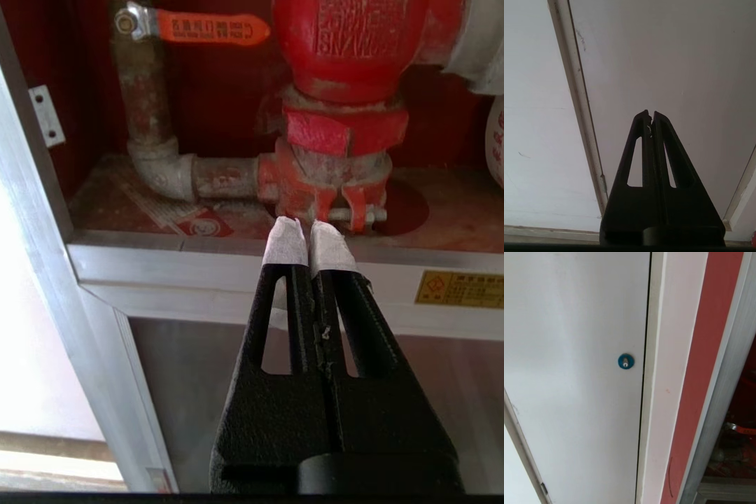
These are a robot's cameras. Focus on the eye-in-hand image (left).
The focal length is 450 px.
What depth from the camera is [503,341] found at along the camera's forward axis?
0.35m

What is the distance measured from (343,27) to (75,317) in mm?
312

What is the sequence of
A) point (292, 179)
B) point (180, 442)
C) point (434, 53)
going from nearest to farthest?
point (434, 53), point (292, 179), point (180, 442)

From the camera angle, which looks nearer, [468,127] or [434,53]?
[434,53]

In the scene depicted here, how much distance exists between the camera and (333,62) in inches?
10.89

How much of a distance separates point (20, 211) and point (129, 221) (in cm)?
8.4

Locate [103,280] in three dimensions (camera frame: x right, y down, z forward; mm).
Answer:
(-118, 23, 367)

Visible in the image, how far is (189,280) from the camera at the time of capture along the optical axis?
0.35 meters

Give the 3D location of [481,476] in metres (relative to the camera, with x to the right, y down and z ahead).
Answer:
(0.256, 0.251, 0.496)

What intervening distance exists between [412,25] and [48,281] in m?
0.32

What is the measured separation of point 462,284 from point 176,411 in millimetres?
317

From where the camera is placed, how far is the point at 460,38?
0.883ft

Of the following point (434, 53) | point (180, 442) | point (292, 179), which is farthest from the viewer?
point (180, 442)

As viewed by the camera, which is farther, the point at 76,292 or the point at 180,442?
the point at 180,442

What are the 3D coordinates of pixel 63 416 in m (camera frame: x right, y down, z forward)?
(-0.397, 0.344, 0.968)

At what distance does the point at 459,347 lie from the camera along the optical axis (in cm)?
36.5

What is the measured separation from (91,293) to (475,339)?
0.31 meters

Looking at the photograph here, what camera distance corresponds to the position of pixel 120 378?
456mm

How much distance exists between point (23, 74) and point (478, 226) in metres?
0.34

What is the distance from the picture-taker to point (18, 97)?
28.0 cm

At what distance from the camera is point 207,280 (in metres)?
0.35

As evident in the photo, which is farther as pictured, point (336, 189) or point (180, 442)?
point (180, 442)

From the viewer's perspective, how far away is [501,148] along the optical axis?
34.3 cm
